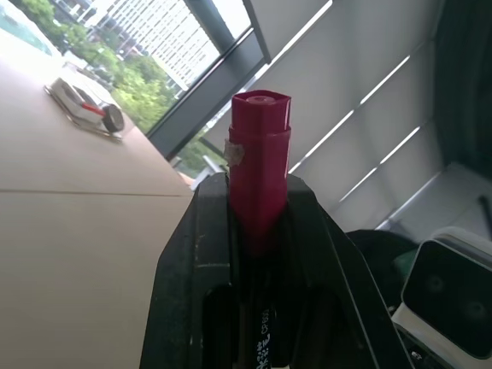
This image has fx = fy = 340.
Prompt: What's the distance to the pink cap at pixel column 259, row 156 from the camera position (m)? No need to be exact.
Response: Roughly 0.07 metres from the viewpoint.

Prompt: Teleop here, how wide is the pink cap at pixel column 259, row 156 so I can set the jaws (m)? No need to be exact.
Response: It's about 0.01 metres across.

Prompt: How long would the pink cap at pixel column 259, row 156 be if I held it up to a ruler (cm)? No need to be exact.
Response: That's around 3 centimetres.

